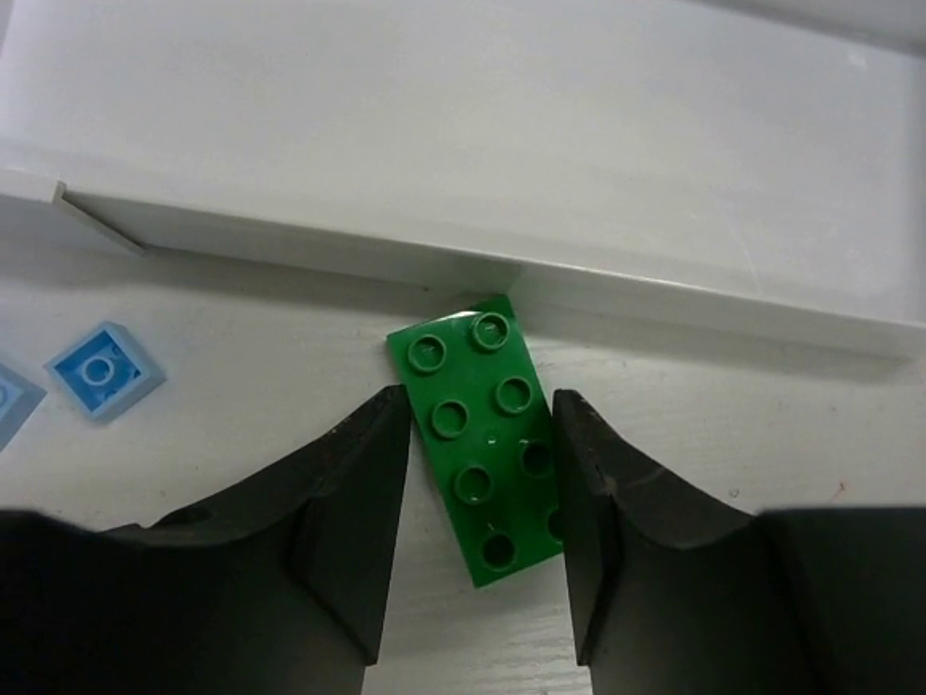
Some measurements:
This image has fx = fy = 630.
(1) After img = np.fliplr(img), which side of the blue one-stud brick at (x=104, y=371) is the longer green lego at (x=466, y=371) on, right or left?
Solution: Left.
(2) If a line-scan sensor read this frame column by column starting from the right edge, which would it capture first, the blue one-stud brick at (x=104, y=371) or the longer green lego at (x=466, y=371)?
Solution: The longer green lego.
